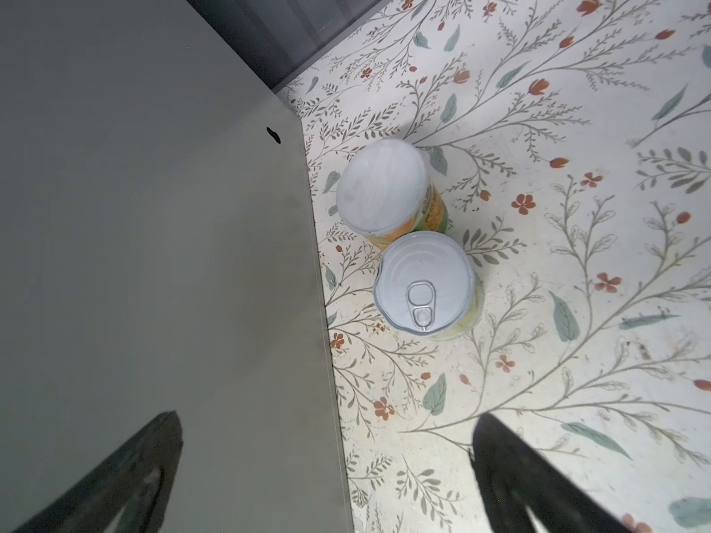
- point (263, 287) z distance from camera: 10.0 inches
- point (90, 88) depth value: 6.4 inches
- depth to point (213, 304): 8.0 inches
